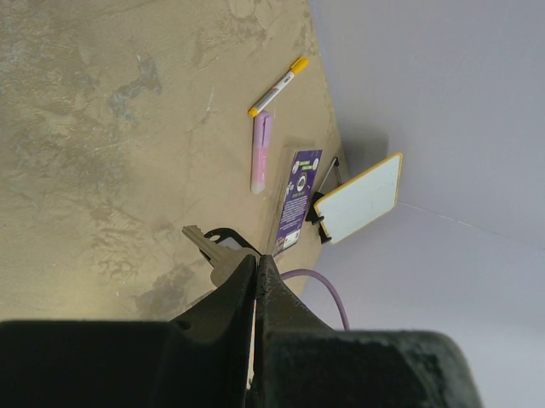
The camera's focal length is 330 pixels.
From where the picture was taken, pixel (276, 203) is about 21.8 inches away.
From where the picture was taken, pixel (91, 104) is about 9.5 inches away.
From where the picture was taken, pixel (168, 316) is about 16.4 inches away.
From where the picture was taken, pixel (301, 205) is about 24.9 inches away.
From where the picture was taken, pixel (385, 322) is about 34.3 inches away.
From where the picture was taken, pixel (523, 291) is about 31.8 inches away.
